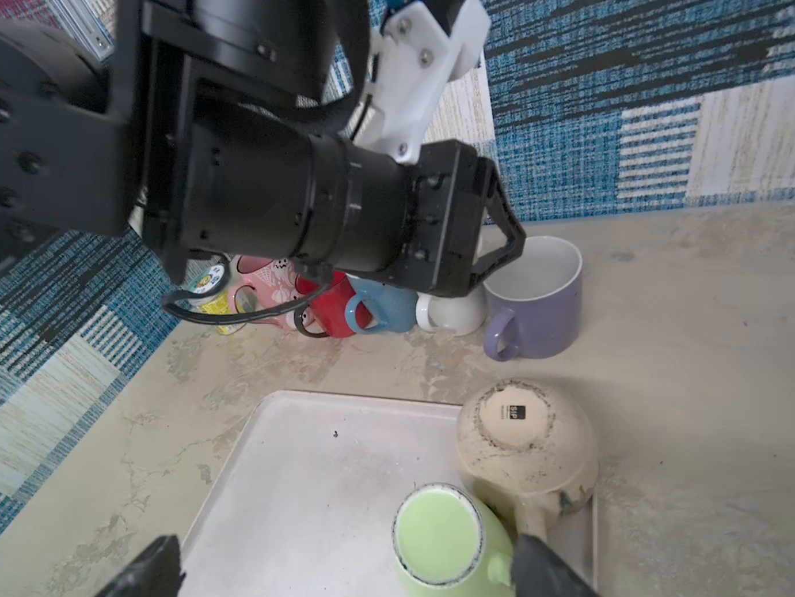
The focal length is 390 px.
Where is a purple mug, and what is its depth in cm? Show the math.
Pixel: (512, 339)
Edge pixels: (532, 357), (533, 236)
Size in pixels = √((533 − 532)² + (357 − 236)²) = 121 px
Actual size ≈ 11.6 cm
Distance = focal length × actual size / size in pixels = 390 × 11.6 / 121 = 37.4 cm
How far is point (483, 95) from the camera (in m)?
0.50
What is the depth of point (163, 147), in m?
0.14
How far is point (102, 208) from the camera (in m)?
0.13
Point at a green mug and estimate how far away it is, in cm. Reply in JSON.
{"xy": [451, 543], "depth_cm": 22.7}
